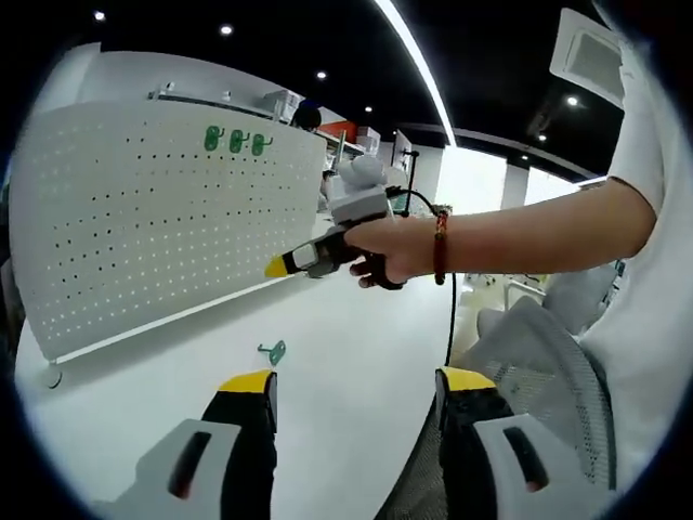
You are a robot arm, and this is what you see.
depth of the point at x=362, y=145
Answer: 4.490 m or so.
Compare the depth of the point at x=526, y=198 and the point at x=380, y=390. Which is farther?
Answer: That's the point at x=526, y=198.
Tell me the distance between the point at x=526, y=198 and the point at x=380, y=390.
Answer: Best guess: 5.977 m.
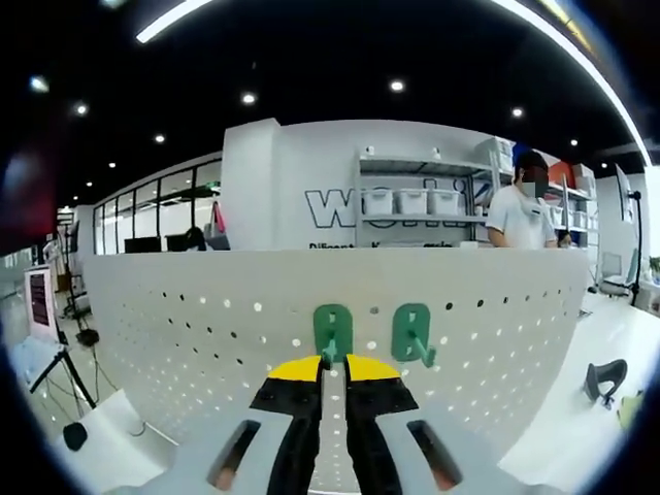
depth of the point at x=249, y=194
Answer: 2.303 m or so.
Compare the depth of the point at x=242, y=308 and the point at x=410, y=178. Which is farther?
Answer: That's the point at x=410, y=178.
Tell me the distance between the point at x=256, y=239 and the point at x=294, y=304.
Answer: Best guess: 2.383 m.
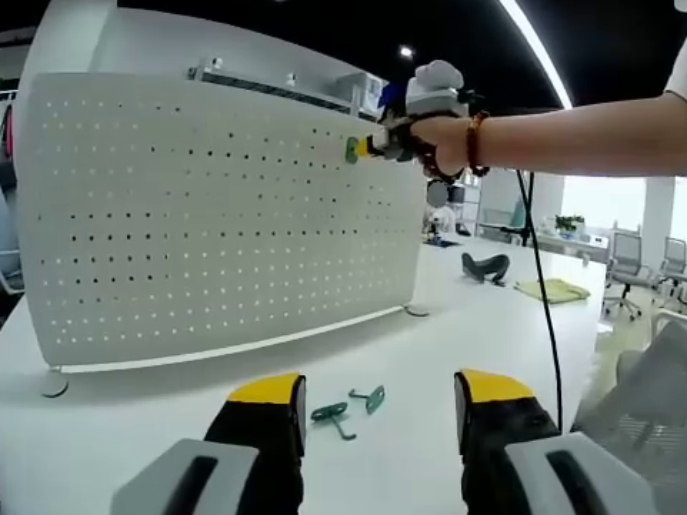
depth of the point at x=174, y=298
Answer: 0.354 m or so.
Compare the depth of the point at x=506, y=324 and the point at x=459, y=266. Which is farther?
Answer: That's the point at x=459, y=266.
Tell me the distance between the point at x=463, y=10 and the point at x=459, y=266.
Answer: Best guess: 2.789 m.
